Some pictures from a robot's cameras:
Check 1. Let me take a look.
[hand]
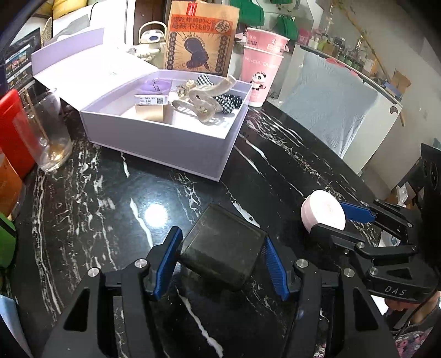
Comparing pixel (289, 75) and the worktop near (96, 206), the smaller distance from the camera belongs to the worktop near (96, 206).
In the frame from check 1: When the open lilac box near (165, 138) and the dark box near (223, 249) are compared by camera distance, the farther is the open lilac box.
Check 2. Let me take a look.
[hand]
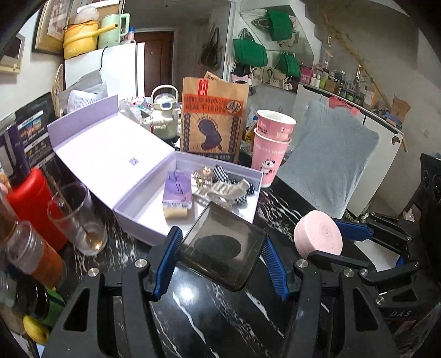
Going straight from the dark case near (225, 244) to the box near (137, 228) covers 20.9 centimeters.
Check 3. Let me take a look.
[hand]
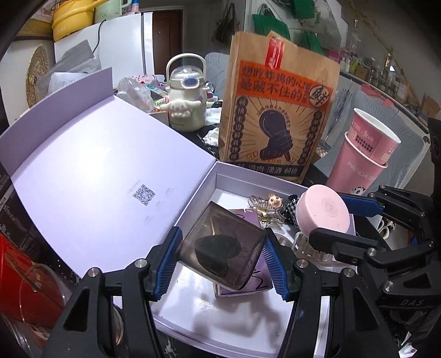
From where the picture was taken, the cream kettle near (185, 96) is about 32.7 centimeters away.
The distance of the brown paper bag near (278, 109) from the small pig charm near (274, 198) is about 11.9 centimeters.
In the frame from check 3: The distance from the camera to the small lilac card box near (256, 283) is 13.2 centimeters.
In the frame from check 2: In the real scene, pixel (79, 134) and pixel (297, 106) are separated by 179.8 centimeters, point to point.
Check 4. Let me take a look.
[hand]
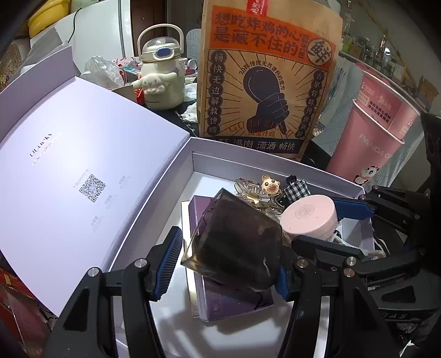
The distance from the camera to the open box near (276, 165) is 17.9 centimeters.
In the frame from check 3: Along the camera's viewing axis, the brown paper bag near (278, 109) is 19.9 centimeters out.
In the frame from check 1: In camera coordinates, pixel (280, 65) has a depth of 166.4 centimeters.
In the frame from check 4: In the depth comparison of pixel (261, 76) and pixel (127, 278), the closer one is pixel (127, 278).
